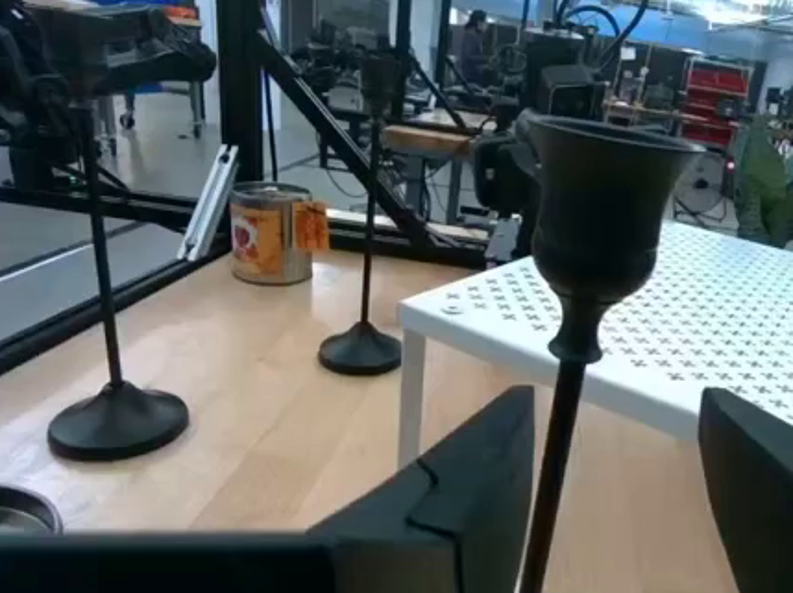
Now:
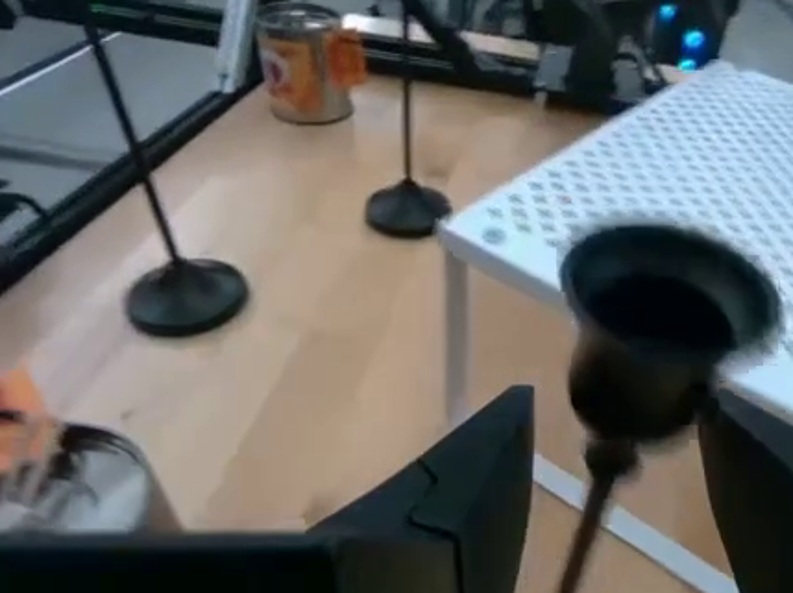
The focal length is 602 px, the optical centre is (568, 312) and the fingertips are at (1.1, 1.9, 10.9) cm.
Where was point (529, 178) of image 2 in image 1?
[485, 276]
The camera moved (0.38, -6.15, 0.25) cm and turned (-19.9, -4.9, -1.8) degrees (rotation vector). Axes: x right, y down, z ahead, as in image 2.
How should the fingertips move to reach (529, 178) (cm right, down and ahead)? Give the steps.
In image 1: (485, 276)
Lens distortion: small
With the camera's turn undone = (485, 276) rotated by (19.9, 4.9, 1.8) degrees = (537, 52)
Disparity in y = 52 - 178 = -126 px
Pixels from centre = 52 - 312 = -260 px
Depth = (focal length * move down - pixels from centre * move ahead) / disparity = (602 * (-6.15) - (-260) * 0.25) / (-126) = (-3702.3 - (-65)) / (-126) = -3637.3 / (-126) = 28.9 cm
Right of the camera = (x - centre x) * depth / focal length = (529 - 568) * 28.9 / 602 = -1.9 cm
Down from the camera = (y - centre y) * depth / focal length = (178 - 312) * 28.9 / 602 = -6.4 cm
From the fingertips = (right, down, depth) - fingertips = (-1.9, -6.4, 28.9) - (1.1, 1.9, 10.9) = (-3.0, -8.3, 18.0) cm
Between the fingers? no
